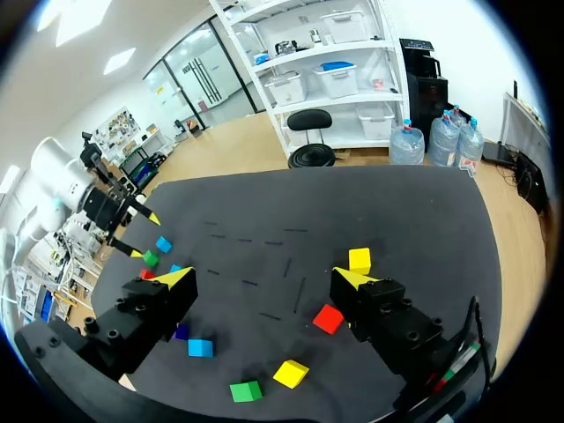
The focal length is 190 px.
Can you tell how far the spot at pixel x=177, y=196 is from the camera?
around 62.7 cm

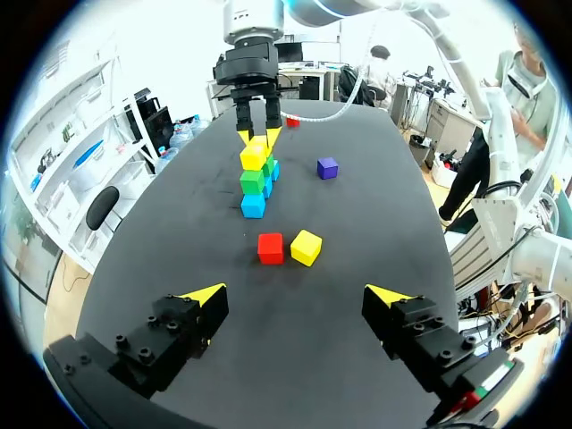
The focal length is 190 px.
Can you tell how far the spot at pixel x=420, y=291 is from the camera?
around 20.9 cm

